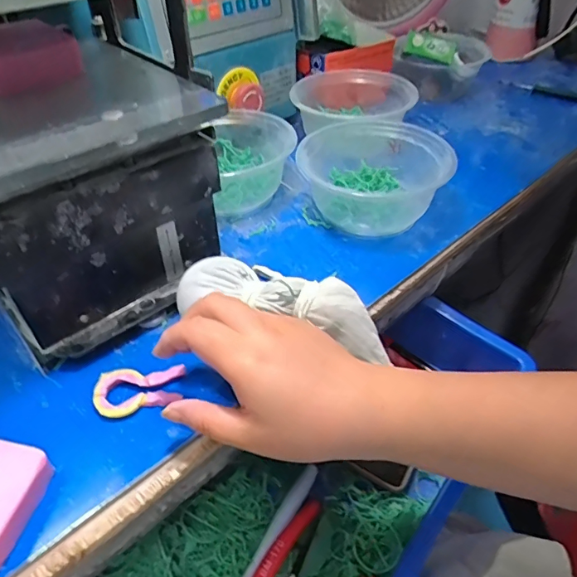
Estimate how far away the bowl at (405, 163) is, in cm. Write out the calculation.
Opposite edges: (297, 168), (457, 168)
True size parallel to the image plane ≈ 15.4 cm
Size in pixels = 457 - 297 = 160 px
Focal length ≈ 470 px
Depth = focal length * true size / size in pixels = 470 * 15.4 / 160 = 45.2 cm
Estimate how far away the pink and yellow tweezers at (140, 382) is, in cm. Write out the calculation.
Opposite edges: (93, 392), (186, 373)
True size parallel to the image plane ≈ 6.2 cm
Size in pixels = sqrt((186 - 93)^2 + (392 - 373)^2) = 95 px
Depth = focal length * true size / size in pixels = 470 * 6.2 / 95 = 30.7 cm
